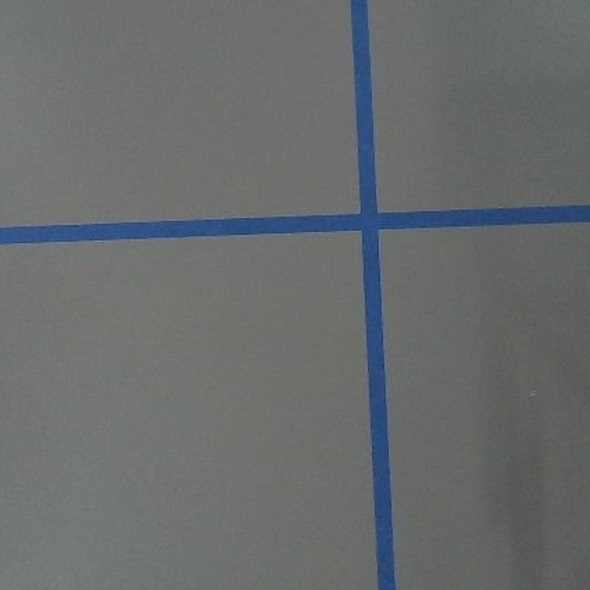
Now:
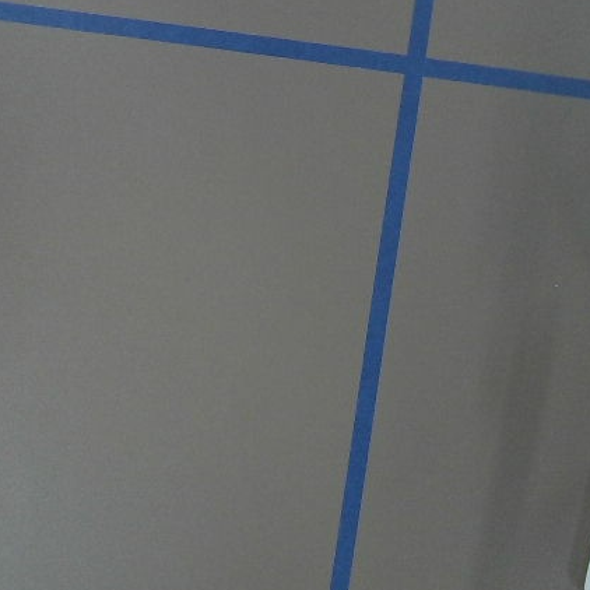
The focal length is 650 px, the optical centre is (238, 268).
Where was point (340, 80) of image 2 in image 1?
[306, 245]
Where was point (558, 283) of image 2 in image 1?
[534, 391]
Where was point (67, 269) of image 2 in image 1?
[90, 458]
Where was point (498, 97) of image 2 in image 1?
[448, 236]
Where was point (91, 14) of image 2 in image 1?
[74, 225]
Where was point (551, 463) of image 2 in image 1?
[560, 555]
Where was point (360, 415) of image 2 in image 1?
[380, 544]
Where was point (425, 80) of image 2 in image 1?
[381, 231]
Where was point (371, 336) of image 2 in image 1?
[376, 469]
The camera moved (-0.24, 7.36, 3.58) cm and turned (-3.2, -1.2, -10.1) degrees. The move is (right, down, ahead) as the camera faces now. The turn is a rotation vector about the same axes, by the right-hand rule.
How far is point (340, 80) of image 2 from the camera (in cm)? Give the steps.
In image 1: (306, 245)
Lens distortion: small
Without the rotation = (306, 245) rotated by (3.2, 1.2, 10.1) degrees = (326, 222)
Shift in y = 222 - 80 = 142 px
Pixels from centre = 222 - 268 = -46 px
Depth = (focal length · move down - pixels from centre · move ahead) / shift = (650 · 7.36 - (-46) · 3.58) / 142 = (4784 - (-164.68)) / 142 = 4948.68 / 142 = 34.8 cm
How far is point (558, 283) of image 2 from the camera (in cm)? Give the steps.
In image 1: (534, 391)
Lens distortion: small
Without the rotation = (534, 391) rotated by (3.2, 1.2, 10.1) degrees = (524, 406)
Shift in y = 406 - 283 = 123 px
Pixels from centre = 406 - 268 = 138 px
Depth = (focal length · move down - pixels from centre · move ahead) / shift = (650 · 7.36 - 138 · 3.58) / 123 = (4784 - 494.04) / 123 = 4289.96 / 123 = 34.9 cm
